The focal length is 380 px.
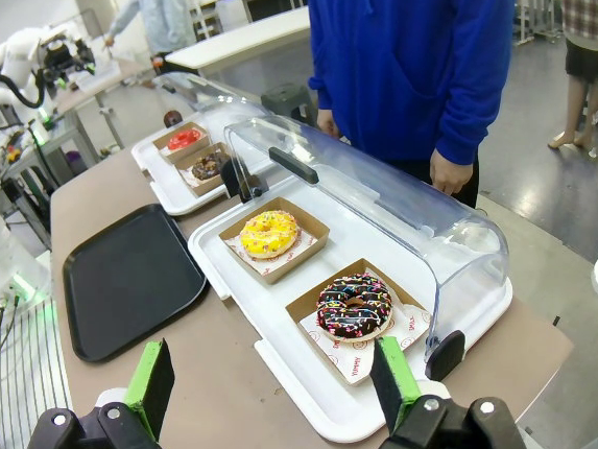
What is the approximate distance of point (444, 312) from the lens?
334 millimetres

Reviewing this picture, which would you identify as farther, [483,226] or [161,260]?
[161,260]

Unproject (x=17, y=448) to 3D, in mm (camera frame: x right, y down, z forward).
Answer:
(-593, 471, 526)

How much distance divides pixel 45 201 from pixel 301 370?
8.471 feet

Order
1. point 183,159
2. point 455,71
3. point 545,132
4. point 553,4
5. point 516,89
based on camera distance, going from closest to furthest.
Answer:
point 455,71 → point 183,159 → point 545,132 → point 516,89 → point 553,4

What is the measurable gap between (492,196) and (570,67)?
89.5 centimetres

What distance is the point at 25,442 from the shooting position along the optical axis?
1.758 feet

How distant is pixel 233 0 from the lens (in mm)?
3762

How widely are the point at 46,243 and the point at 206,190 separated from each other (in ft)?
6.671

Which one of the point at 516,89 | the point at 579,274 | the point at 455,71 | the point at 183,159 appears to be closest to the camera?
the point at 455,71

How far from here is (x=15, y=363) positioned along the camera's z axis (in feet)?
2.298

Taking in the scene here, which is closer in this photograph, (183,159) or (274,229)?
(274,229)

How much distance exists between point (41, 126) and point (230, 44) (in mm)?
1206

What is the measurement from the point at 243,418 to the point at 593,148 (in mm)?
2495

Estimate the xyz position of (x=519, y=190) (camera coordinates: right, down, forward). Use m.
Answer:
(1.158, -0.180, 1.748)

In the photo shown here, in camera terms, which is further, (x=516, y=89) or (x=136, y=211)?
(x=516, y=89)

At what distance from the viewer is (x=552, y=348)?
1.214ft

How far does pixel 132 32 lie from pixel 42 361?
485.3 cm

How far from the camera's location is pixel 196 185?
2.589 feet

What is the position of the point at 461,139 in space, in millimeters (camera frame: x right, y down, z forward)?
(274, -143, 583)

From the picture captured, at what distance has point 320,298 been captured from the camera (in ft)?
1.534

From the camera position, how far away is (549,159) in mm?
1880

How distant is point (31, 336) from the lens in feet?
2.497
